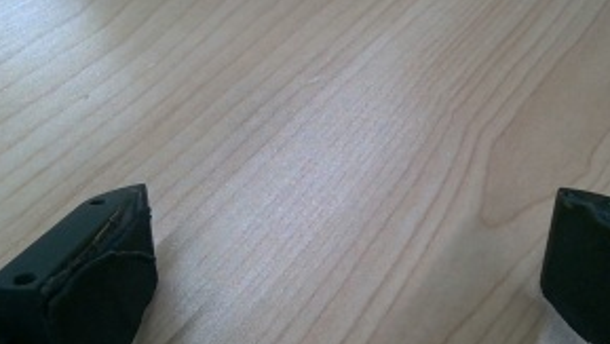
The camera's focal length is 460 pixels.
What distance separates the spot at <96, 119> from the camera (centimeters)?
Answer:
The spot at <96, 119> lies at roughly 11.9 cm from the camera.
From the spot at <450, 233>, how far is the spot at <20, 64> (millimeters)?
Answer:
Measured point to point, the spot at <450, 233> and the spot at <20, 64> are 122 mm apart.
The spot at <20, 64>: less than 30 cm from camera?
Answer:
yep
